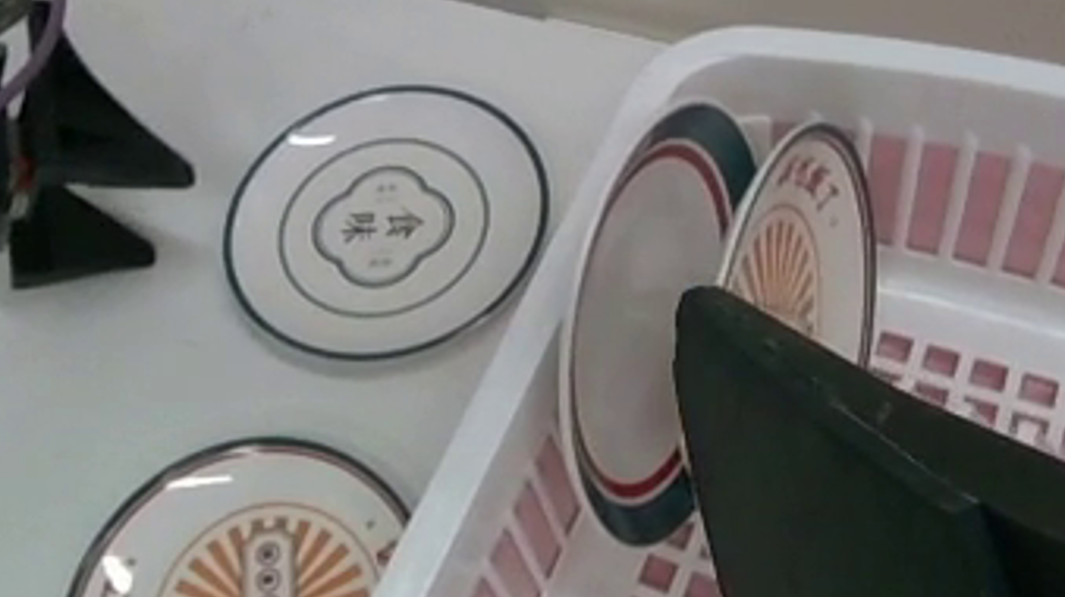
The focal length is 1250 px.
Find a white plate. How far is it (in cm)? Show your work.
Position in the image: (655, 237)
Edges: (608, 529), (683, 108)
Size in the image = √((683 - 608)² + (529 - 108)²) = 428 px
True size ≈ 16.8 cm
Depth = focal length × true size / size in the image = 1250 × 16.8 / 428 = 49.1 cm
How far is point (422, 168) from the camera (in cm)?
70.1
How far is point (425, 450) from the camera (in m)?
0.602
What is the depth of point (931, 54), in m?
0.485
